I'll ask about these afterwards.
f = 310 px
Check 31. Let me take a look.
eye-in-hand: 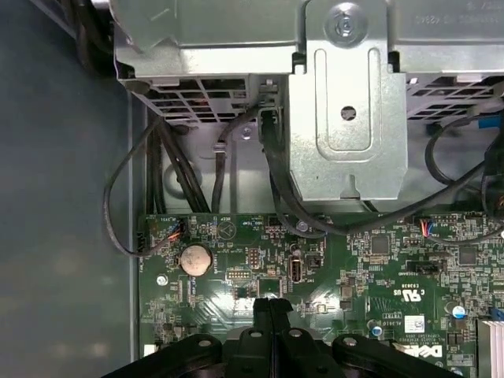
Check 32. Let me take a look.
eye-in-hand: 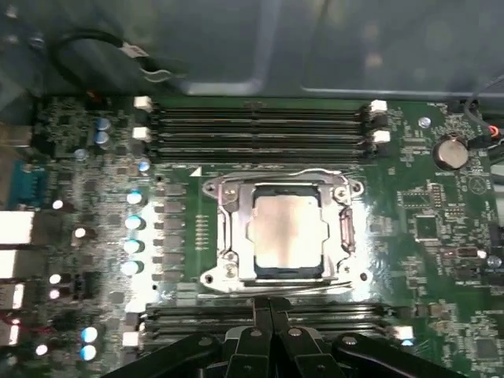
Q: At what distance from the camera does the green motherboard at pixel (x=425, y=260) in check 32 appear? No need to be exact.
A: 20 cm
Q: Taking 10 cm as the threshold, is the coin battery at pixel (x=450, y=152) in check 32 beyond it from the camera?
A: Yes
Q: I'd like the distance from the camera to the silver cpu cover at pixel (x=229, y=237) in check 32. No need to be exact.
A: 19 cm
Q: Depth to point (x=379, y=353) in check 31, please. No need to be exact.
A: 10 cm
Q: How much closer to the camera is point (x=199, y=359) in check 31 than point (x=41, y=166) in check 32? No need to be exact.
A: 9 cm
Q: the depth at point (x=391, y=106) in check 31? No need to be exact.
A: 13 cm
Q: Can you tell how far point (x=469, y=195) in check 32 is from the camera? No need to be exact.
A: 21 cm
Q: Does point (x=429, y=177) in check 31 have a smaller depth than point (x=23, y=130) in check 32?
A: No
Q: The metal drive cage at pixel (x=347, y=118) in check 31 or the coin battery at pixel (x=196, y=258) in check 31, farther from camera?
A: The coin battery
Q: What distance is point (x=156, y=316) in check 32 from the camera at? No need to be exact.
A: 18 cm
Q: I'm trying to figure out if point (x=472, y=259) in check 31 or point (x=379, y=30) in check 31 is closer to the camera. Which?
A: Point (x=379, y=30) in check 31
